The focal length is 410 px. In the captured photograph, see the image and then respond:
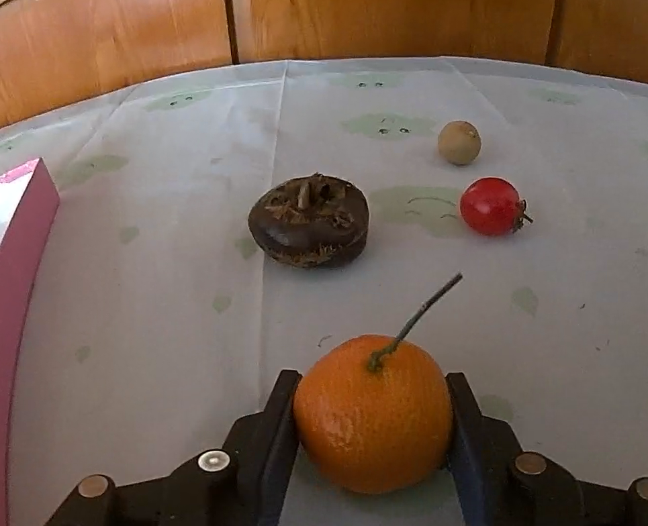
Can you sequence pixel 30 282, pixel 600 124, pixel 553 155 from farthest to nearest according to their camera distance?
1. pixel 600 124
2. pixel 553 155
3. pixel 30 282

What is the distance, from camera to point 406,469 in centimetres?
8.4

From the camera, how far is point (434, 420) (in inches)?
3.43

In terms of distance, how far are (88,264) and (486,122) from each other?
10.69 inches

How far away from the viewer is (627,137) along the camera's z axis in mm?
270

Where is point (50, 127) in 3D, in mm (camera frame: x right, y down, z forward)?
(-282, -137, 336)

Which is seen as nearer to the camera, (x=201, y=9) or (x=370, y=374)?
(x=370, y=374)

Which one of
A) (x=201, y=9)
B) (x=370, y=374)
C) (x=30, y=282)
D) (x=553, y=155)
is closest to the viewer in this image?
(x=370, y=374)

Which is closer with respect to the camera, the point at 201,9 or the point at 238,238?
the point at 238,238

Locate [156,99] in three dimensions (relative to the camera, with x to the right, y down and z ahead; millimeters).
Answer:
(-160, -151, 341)

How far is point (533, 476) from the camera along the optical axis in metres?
0.064

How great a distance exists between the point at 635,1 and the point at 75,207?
65.8 cm

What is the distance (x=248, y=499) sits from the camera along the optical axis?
6.7 centimetres

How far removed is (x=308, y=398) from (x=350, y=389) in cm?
1.1

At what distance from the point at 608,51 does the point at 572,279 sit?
0.476 meters

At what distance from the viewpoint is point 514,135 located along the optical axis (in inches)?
10.20

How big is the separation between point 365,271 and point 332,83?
234mm

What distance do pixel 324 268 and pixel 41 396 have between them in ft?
0.410

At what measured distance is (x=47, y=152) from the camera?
290mm

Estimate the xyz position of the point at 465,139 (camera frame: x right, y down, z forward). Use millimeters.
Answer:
(79, -71, 218)

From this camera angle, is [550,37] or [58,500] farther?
[550,37]

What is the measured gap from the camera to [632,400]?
0.108 meters

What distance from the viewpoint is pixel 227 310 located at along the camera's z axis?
152 millimetres
